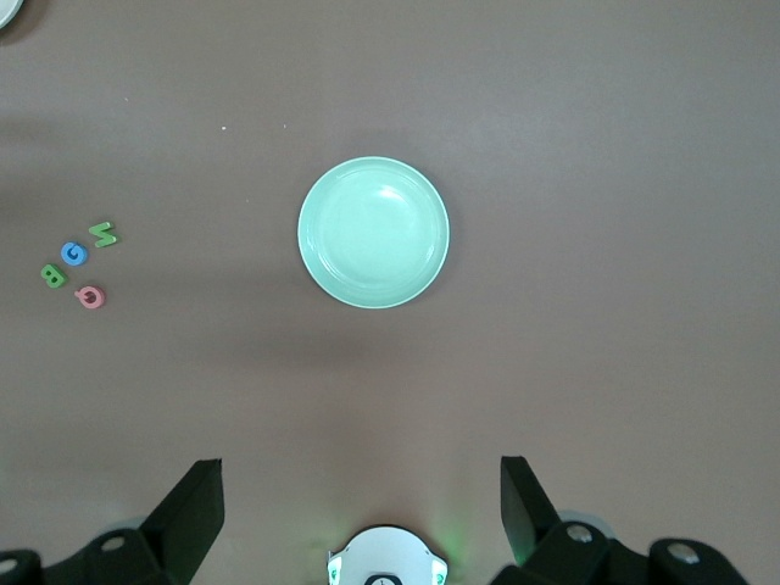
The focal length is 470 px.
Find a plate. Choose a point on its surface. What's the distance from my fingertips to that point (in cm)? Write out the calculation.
Where the fingertips would meet: at (361, 466), depth ≈ 16.4 cm
Plate: at (372, 222), depth ≈ 63.5 cm
Ahead = object depth − fingertip depth = 63.5 − 16.4 = 47.1 cm
Right of the fingertips ≈ -1.7 cm
Down from the fingertips ≈ -15.7 cm
Straight-line distance = √(ahead² + right² + down²) = √(47.1² + (-1.7)² + (-15.7)²) = 49.7 cm
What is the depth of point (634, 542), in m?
0.729
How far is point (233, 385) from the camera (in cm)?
69.8
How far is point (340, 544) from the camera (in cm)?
75.0
